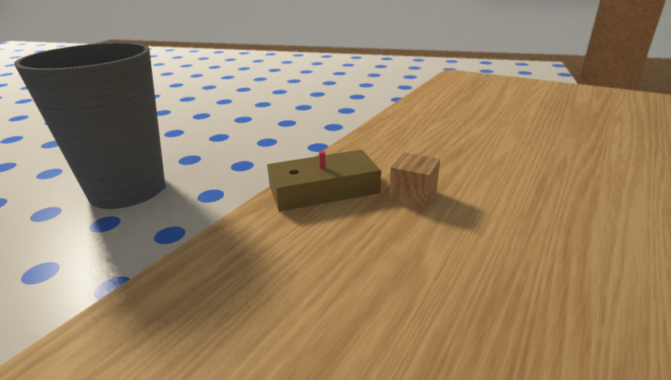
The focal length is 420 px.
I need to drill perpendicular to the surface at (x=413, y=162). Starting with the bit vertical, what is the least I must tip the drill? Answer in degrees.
0°

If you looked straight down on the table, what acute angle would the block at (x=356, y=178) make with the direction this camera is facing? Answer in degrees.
74°

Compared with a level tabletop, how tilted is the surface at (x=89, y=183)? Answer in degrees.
83°

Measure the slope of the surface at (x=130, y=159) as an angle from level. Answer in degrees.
83°

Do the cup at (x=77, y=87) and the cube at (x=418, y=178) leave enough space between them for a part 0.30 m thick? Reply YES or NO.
NO

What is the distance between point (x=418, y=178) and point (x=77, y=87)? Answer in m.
0.24 m

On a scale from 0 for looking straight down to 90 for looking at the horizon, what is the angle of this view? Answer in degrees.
60°

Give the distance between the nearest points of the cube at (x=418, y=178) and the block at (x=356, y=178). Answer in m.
0.01 m

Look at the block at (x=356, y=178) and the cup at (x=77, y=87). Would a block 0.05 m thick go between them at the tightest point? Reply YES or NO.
YES

